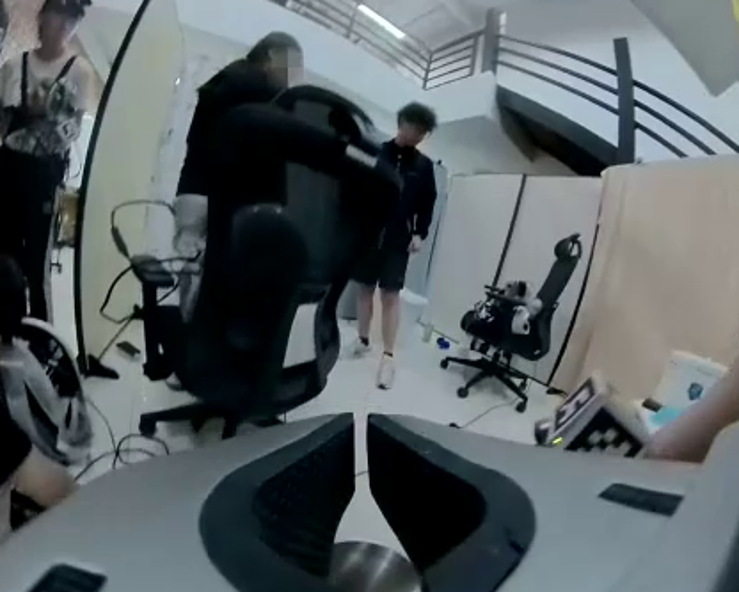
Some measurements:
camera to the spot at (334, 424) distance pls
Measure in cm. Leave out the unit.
9.5
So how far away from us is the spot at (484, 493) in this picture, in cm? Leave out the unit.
5.2
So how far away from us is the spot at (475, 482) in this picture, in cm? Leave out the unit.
5.6
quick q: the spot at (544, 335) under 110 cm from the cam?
No.
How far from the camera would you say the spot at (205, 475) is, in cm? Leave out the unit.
5.5
